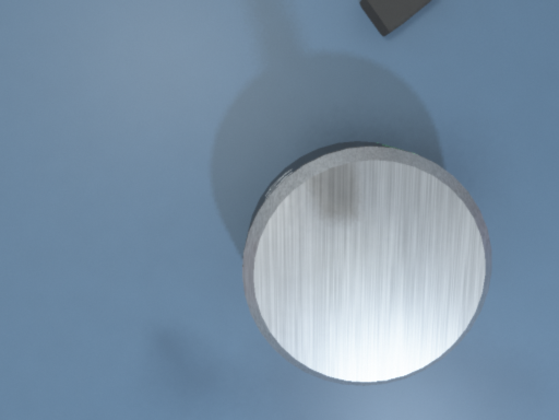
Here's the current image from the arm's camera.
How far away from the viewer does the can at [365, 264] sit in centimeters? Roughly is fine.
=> 16 centimetres
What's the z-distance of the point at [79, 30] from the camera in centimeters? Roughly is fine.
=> 18 centimetres
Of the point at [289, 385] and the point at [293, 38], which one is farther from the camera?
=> the point at [289, 385]
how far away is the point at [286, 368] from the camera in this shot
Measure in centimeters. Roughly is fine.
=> 20 centimetres
